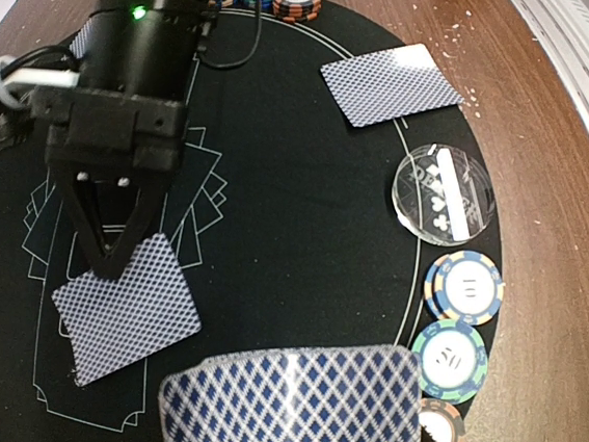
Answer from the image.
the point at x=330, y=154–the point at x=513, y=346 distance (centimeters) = 15.3
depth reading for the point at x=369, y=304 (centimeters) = 17.1
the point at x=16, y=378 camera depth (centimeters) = 16.5
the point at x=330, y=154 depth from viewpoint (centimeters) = 20.5
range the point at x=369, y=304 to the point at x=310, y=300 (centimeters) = 3.0
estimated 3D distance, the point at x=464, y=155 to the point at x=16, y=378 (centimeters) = 32.2
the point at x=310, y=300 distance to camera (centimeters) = 17.4
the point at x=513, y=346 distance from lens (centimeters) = 15.6
